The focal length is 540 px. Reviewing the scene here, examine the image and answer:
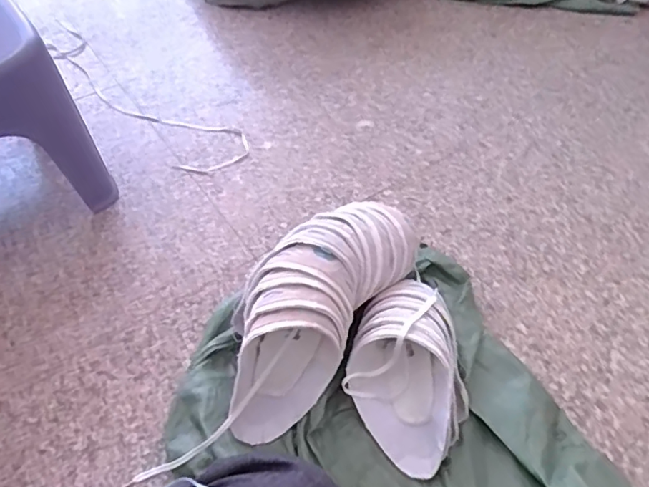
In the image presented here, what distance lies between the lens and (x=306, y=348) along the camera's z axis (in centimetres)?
79.8

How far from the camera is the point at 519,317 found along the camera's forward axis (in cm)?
97.1

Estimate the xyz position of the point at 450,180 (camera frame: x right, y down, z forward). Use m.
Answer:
(0.268, -0.135, 1.168)

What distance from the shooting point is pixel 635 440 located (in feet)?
2.809

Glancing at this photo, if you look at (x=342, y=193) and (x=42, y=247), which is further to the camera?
(x=342, y=193)

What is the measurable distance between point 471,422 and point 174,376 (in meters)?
0.469

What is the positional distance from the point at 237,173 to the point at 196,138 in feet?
0.419

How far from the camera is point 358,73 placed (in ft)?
4.394

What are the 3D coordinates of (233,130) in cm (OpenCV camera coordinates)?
(-20.0, -24.8, 119.3)

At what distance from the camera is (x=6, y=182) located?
3.402ft

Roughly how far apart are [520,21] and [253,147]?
0.925m

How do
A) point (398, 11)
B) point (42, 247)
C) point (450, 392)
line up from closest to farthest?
point (450, 392) → point (42, 247) → point (398, 11)

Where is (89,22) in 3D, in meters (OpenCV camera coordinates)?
(-0.583, -0.546, 1.329)

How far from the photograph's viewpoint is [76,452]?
0.781 meters

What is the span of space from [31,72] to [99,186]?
24.2 cm

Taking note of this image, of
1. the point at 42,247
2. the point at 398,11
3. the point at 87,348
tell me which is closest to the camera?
the point at 87,348

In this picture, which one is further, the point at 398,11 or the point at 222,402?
the point at 398,11

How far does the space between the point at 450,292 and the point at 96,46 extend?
101.0 cm

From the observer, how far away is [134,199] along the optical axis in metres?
1.050

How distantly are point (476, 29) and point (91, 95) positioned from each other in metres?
1.026

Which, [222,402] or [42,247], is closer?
[222,402]

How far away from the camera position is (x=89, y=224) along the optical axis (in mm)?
1010

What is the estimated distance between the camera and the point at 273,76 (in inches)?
52.82
